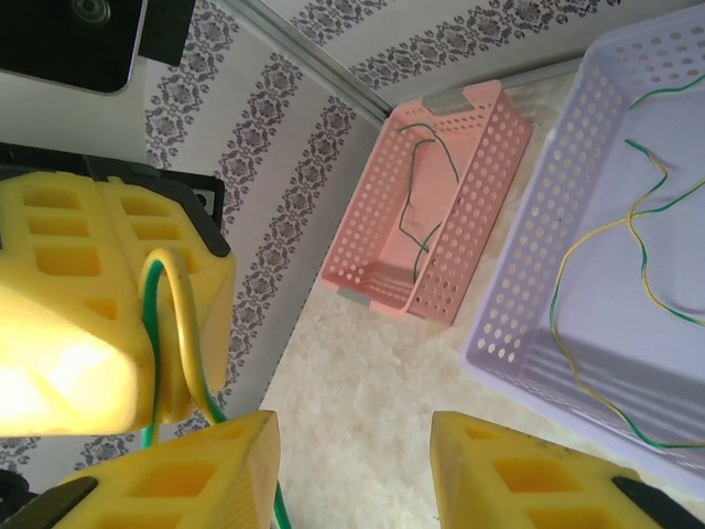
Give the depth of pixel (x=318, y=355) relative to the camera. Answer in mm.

709 mm

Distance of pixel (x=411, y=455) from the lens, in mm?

487 mm

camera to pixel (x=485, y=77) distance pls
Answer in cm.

66.8 cm

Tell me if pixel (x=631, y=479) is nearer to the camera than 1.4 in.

no

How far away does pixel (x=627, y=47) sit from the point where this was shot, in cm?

38.8 cm

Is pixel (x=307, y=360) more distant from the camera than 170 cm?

no

